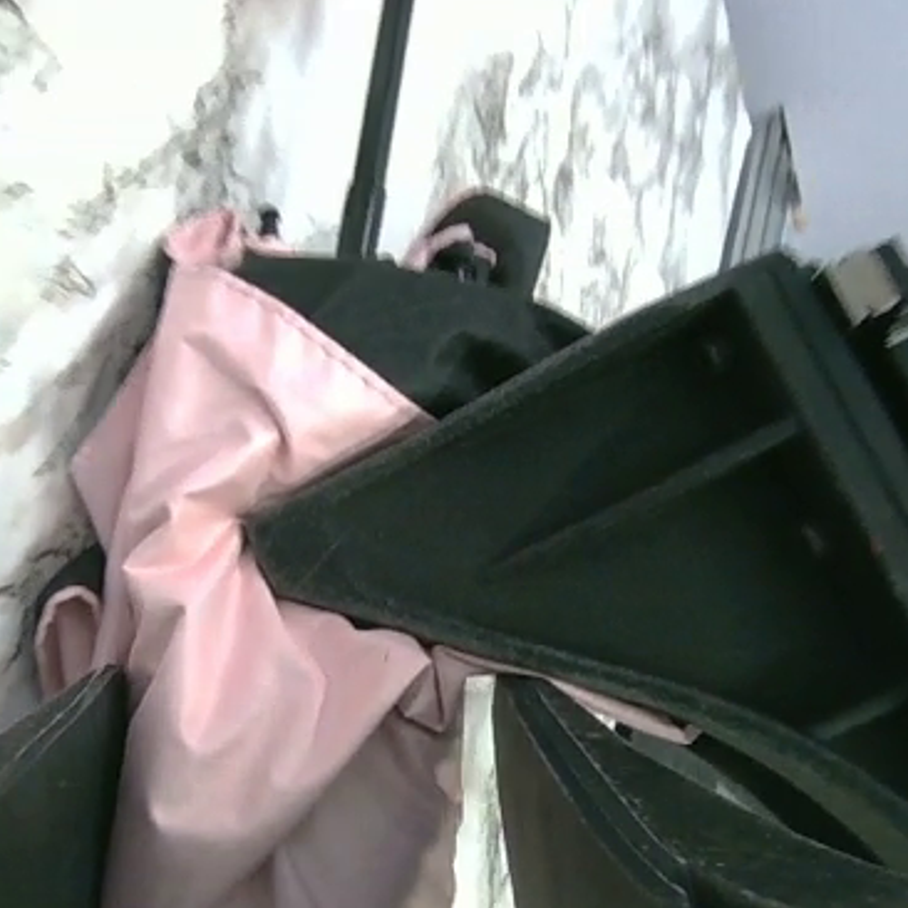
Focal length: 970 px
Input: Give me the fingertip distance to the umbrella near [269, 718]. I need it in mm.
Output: 17 mm
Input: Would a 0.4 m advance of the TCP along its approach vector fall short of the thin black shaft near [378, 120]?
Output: No
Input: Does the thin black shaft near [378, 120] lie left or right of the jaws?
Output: Right
